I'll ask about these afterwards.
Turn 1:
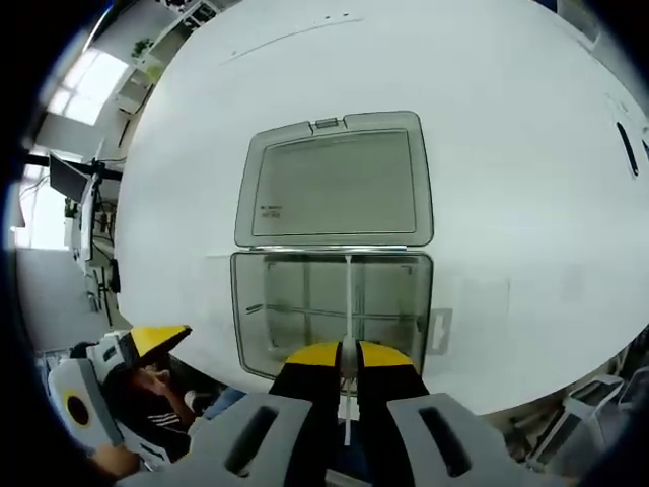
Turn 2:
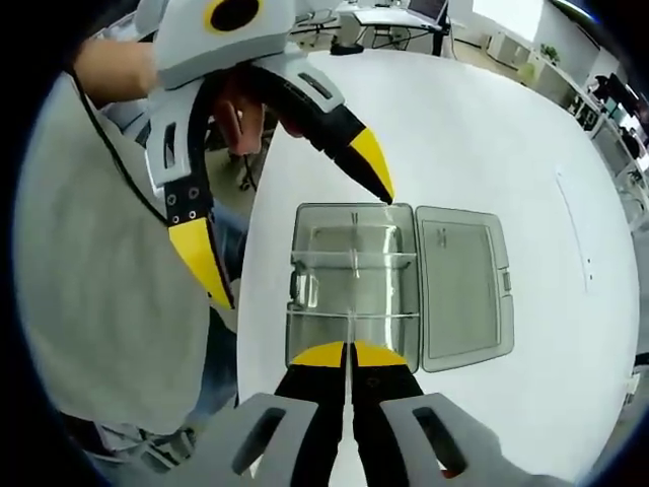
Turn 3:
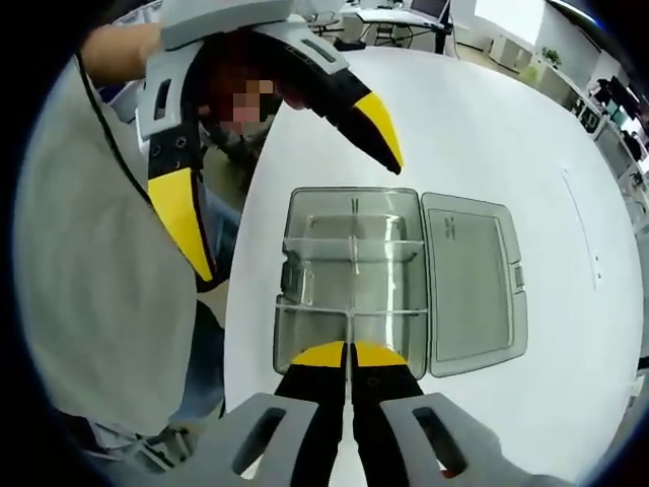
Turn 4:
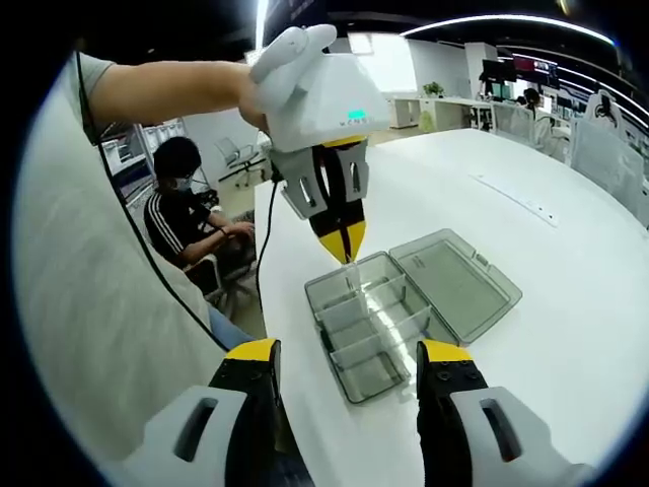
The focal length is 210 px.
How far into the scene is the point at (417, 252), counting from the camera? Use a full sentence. Relative to the camera, the point at (417, 252) sits at a depth of 29.6 centimetres.
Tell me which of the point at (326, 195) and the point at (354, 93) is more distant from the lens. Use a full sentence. Measured from the camera, the farther of the point at (326, 195) and the point at (354, 93) is the point at (326, 195).
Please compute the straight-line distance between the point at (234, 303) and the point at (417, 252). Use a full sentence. Taking depth into account, the point at (234, 303) and the point at (417, 252) are 143.9 centimetres apart.
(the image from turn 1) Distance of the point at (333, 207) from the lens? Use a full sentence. The range from the camera to the point at (333, 207) is 17.8 centimetres.
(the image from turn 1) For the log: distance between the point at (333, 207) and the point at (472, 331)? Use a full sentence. The segment joining the point at (333, 207) and the point at (472, 331) has a length of 17.2 centimetres.
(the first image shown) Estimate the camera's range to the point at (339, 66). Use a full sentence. The estimated depth of the point at (339, 66) from the camera is 20.1 centimetres.
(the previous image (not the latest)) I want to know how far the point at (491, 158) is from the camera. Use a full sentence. From the look of it, the point at (491, 158) is 25.1 centimetres from the camera.
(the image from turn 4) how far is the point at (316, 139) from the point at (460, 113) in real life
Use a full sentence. The direct distance between the point at (460, 113) and the point at (316, 139) works out to 443.8 centimetres.
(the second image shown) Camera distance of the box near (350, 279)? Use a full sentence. The estimated depth of the box near (350, 279) from the camera is 22.9 centimetres.
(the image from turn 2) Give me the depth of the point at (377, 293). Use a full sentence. The estimated depth of the point at (377, 293) from the camera is 22.2 centimetres.
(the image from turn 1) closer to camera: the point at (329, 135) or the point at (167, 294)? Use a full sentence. Depth-wise, of the point at (329, 135) and the point at (167, 294), the nearer is the point at (329, 135).
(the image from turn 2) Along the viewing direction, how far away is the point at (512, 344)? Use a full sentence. The point at (512, 344) appears at a camera distance of 15.8 centimetres.
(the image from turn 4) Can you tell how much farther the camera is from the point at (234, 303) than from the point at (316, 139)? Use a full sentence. The point at (234, 303) is farther from the camera than the point at (316, 139) by 127.6 centimetres.
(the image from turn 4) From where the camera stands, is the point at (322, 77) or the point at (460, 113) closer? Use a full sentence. Weighing the point at (322, 77) against the point at (460, 113) for camera distance, the nearer is the point at (322, 77).
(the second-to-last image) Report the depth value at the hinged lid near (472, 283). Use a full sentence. The camera sees the hinged lid near (472, 283) at a depth of 17.9 centimetres.
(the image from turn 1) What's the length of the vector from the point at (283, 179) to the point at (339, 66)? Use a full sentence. As the crow flies, the point at (283, 179) to the point at (339, 66) is 17.5 centimetres.
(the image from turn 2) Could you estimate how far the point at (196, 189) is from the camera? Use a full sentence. The camera sees the point at (196, 189) at a depth of 8.3 centimetres.
